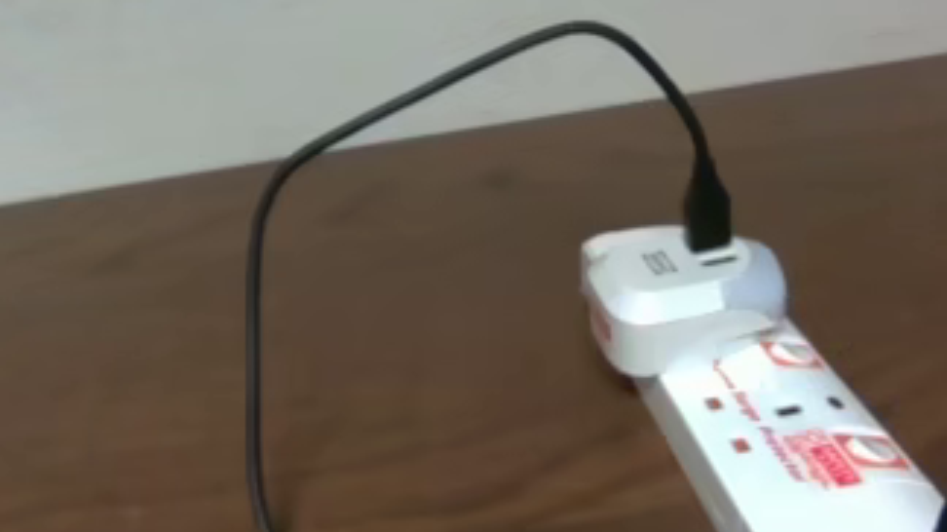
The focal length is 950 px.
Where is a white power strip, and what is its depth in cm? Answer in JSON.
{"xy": [819, 498], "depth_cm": 28.9}
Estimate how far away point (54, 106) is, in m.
0.583
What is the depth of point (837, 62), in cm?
63.4
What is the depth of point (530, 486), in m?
0.341
